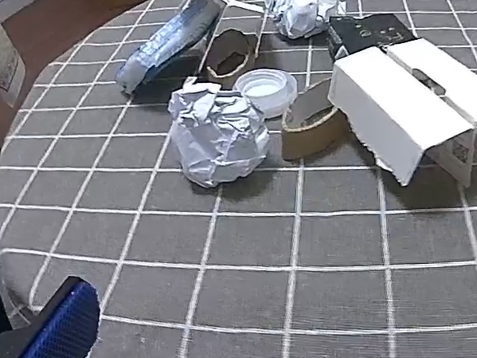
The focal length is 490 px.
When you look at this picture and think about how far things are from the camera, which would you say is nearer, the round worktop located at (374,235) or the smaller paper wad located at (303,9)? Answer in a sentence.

Of the round worktop located at (374,235) and the smaller paper wad located at (303,9), the one in front from the camera's view is the round worktop.

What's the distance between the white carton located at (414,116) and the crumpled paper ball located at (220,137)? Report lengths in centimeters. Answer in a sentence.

The white carton located at (414,116) and the crumpled paper ball located at (220,137) sit about 9.1 centimeters from each other.

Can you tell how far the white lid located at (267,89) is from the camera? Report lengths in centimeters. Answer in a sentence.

From the lens, the white lid located at (267,89) is about 29.5 centimeters away.

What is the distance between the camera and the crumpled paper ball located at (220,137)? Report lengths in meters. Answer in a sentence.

From the viewpoint of this photo, the crumpled paper ball located at (220,137) is 0.232 meters away.

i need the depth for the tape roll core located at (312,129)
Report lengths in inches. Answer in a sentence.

The camera is separated from the tape roll core located at (312,129) by 10.0 inches.

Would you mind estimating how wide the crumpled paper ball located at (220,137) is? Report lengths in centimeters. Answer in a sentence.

The true width of the crumpled paper ball located at (220,137) is 4.8 centimeters.

